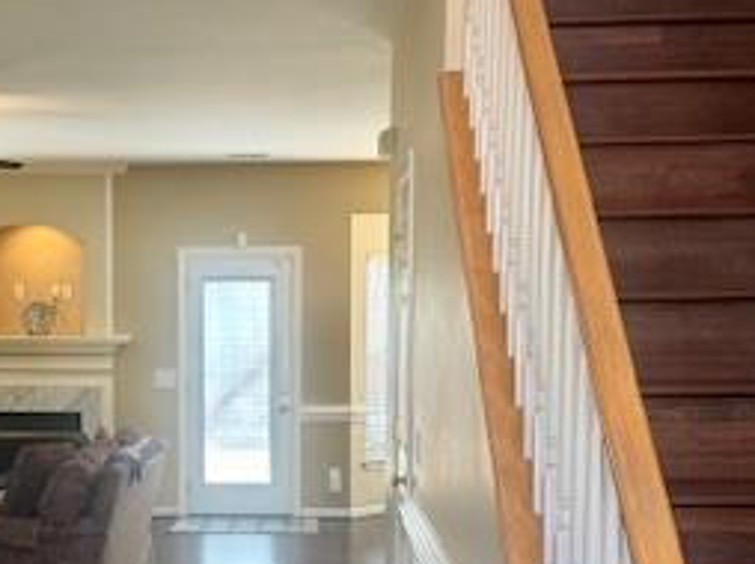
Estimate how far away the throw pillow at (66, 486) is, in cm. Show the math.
Endpoints: (80, 456), (59, 526)
Real span ≈ 32.9 cm
Span in pixels = √((80 - 59)² + (526 - 456)²) = 73 px
Focal length ≈ 1160 px
Distance from the camera = focal length × real span / span in pixels = 1160 × 32.9 / 73 = 522.8 cm
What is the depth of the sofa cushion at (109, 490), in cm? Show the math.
Endpoints: (129, 456), (86, 518)
Real span ≈ 34.7 cm
Span in pixels = √((129 - 86)² + (518 - 456)²) = 75 px
Distance from the camera = focal length × real span / span in pixels = 1160 × 34.7 / 75 = 536.7 cm
